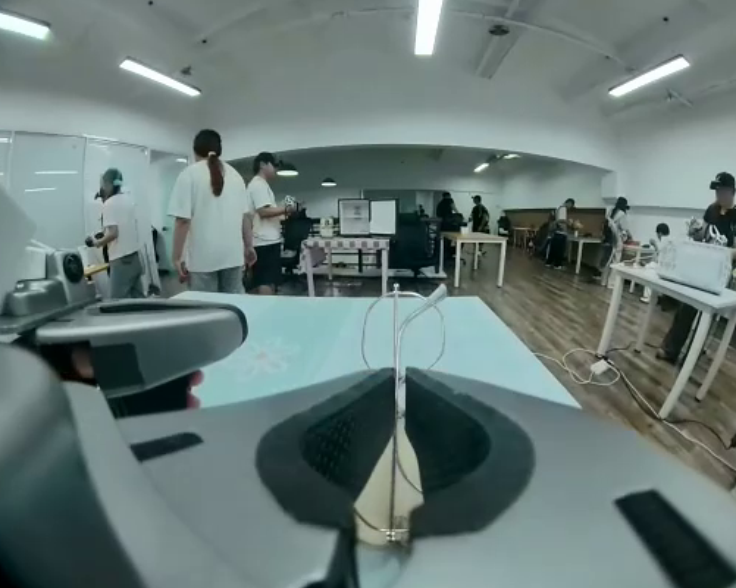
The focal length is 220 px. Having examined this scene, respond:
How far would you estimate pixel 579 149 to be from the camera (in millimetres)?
2209

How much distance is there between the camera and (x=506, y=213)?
15.461ft

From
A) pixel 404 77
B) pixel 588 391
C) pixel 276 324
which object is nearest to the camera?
pixel 276 324

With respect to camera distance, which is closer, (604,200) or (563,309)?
(563,309)

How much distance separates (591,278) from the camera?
110.06 inches

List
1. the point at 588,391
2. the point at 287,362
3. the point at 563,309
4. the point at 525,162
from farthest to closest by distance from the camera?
the point at 525,162 > the point at 563,309 > the point at 588,391 > the point at 287,362

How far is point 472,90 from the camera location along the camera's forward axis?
2267mm

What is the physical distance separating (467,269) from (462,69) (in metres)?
3.43

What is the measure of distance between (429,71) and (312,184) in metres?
3.50

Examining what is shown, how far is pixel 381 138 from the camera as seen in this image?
9.152 ft

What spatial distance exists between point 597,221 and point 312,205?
6321 millimetres

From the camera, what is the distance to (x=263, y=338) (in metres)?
0.52

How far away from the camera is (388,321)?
0.60 meters

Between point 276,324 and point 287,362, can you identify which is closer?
point 287,362

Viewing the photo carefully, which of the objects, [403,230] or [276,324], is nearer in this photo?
[276,324]

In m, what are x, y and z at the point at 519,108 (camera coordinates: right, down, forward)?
(2.291, -2.863, 2.222)

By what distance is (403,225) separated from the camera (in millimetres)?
2925

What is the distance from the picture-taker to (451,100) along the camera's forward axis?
2401 mm

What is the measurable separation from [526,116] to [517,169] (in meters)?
2.26

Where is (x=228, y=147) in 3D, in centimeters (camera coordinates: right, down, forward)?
(-255.7, -245.1, 314.8)

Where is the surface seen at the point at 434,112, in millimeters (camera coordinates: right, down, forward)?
(909, -2667, 2522)

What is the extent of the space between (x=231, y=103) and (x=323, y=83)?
5.835ft

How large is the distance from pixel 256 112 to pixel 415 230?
10.958ft
